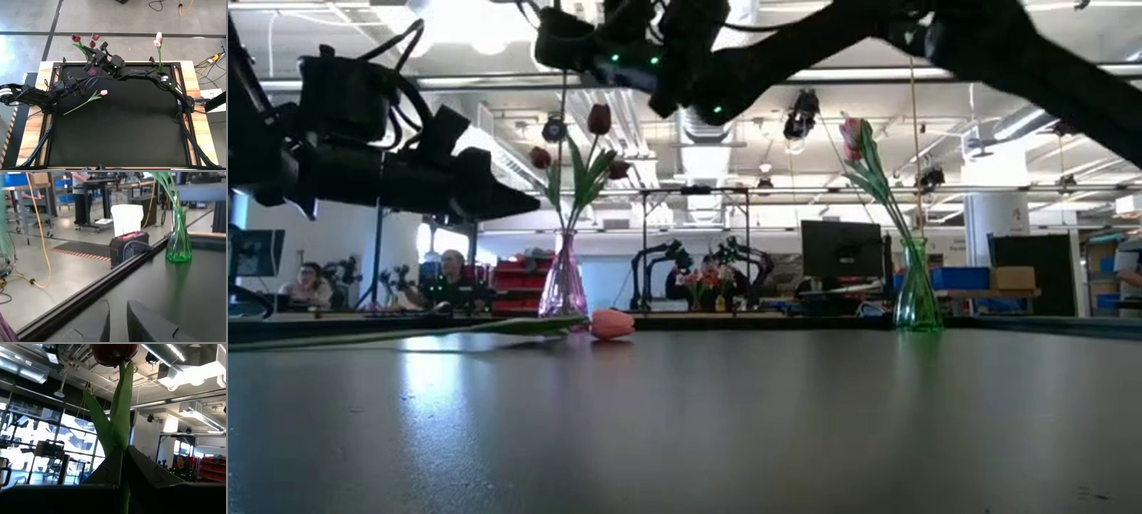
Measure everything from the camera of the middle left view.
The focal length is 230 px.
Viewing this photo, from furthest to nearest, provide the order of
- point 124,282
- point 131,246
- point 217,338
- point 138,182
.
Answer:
point 138,182 > point 131,246 > point 124,282 > point 217,338

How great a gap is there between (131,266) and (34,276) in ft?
7.398

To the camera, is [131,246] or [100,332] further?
[131,246]

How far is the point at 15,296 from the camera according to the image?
2.161 metres

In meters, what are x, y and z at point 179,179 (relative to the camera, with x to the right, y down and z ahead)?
(0.300, -0.353, 1.083)

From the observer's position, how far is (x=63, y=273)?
2.632 meters

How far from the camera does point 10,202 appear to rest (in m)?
4.310

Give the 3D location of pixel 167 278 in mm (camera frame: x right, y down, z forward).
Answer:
(116, 46, 495)

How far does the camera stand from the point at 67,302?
1.274 feet

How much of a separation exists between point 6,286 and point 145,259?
2.207m

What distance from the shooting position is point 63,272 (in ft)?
8.786

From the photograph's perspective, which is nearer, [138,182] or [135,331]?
[135,331]

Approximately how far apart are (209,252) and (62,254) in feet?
9.278

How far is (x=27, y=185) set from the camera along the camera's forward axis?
3.753 m

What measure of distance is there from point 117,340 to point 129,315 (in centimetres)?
24.0

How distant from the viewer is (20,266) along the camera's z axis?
9.608 ft

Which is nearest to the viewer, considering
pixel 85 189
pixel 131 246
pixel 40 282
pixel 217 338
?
pixel 217 338

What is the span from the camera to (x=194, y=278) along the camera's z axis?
48.8 cm

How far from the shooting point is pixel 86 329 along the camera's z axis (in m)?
0.072

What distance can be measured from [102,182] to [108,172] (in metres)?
0.203

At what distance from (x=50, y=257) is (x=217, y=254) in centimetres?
287.8

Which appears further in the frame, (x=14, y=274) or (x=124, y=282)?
(x=14, y=274)

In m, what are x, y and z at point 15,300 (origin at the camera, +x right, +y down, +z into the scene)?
(-0.932, 0.415, 2.086)
